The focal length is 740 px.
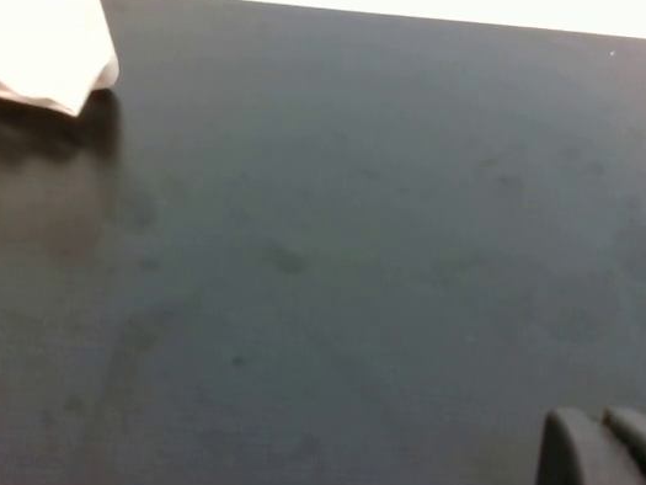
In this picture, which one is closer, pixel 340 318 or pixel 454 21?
pixel 340 318

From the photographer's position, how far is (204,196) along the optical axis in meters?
0.310

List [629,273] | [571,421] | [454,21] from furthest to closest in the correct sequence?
[454,21]
[629,273]
[571,421]

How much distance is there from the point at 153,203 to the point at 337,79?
145mm

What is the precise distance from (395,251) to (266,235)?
5.4 centimetres

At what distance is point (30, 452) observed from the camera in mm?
212

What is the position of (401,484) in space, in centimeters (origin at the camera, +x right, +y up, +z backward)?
(2.4, -7.4, -22.8)

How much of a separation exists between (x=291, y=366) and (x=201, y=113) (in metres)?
0.153

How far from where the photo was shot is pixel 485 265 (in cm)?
31.1

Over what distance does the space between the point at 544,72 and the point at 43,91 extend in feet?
0.927

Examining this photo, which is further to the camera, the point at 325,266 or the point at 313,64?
the point at 313,64

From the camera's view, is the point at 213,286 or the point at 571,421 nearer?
the point at 571,421

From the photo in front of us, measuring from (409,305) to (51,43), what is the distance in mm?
200

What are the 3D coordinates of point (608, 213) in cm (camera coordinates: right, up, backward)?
(13.2, 1.3, -35.3)

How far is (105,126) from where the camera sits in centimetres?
33.3

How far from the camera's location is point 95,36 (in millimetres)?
344

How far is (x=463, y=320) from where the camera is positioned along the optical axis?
28.5 centimetres

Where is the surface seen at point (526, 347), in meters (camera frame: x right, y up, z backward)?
(0.076, -0.039, -0.280)

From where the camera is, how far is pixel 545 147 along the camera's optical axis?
38.6 cm

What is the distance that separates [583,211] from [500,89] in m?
0.104

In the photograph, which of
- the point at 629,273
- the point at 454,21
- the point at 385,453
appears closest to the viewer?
the point at 385,453

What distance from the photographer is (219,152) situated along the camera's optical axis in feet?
1.096

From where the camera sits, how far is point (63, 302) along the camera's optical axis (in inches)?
10.03
